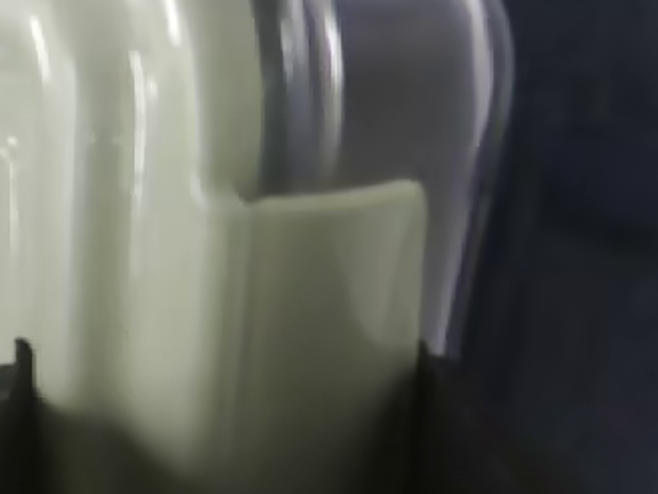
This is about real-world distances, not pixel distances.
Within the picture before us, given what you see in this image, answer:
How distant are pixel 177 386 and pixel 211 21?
0.031m

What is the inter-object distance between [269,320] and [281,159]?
0.014 meters

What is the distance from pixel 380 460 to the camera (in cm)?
9.9

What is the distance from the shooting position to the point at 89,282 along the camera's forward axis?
3.50 inches

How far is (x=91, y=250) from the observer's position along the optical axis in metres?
0.088

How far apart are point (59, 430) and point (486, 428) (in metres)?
0.042

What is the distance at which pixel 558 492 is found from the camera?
89 mm

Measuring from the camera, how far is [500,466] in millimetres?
92

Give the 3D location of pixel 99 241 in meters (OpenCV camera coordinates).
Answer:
(-0.021, 0.000, 0.087)

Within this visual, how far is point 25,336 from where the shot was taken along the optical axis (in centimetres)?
10.3

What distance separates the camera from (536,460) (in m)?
0.094

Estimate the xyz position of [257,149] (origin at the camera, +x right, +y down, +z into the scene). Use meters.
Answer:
(-0.006, -0.008, 0.080)

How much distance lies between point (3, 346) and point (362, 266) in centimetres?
4.7

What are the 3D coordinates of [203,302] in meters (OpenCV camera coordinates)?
(-0.010, 0.005, 0.082)

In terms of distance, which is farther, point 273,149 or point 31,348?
point 31,348

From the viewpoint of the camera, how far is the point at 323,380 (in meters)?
0.090

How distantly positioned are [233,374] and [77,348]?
1.7 centimetres

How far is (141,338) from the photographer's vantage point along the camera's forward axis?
0.287 feet

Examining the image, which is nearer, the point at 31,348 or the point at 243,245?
the point at 243,245

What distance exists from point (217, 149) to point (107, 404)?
2.8 centimetres
